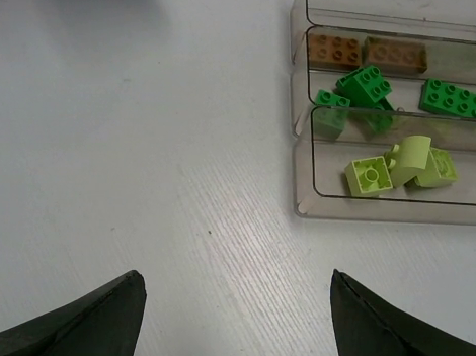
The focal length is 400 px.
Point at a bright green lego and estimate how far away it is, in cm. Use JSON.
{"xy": [369, 178], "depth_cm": 37.0}
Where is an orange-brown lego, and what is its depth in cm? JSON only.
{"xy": [330, 52], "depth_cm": 39.9}
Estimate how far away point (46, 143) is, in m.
0.348
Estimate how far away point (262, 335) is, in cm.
33.6
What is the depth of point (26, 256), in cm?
32.4
